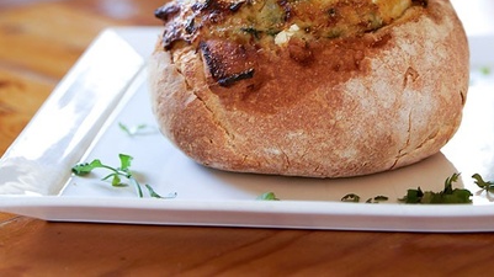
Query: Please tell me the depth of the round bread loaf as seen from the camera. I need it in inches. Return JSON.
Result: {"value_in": 26.7}
